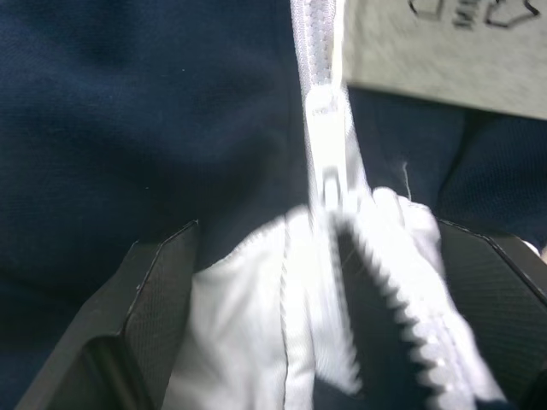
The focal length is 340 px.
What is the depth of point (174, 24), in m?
0.089
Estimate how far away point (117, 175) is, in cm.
8.2
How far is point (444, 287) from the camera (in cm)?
8.2
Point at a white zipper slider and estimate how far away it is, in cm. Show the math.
Location: (326, 115)
Opposite edges: (323, 85), (331, 212)
Size in the image = sqrt((331 - 323)^2 + (212 - 85)^2) = 127 px
Real size ≈ 3.6 cm
Depth = focal length * real size / size in the image = 340 * 3.6 / 127 = 9.6 cm
